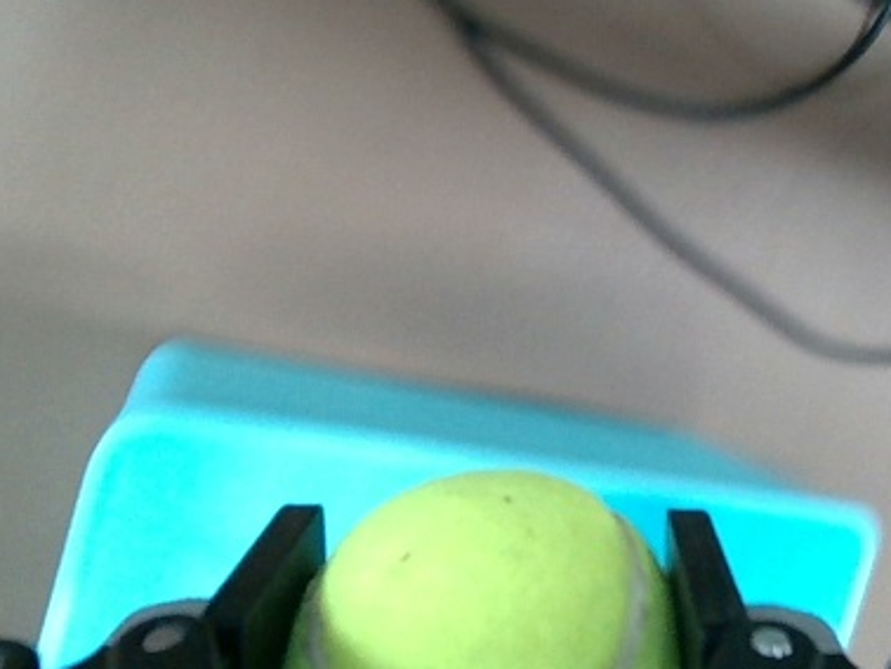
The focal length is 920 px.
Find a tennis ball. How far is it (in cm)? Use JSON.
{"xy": [486, 618], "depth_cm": 12.3}
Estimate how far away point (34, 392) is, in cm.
27.7
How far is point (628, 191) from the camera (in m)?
0.36
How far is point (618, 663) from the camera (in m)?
0.12
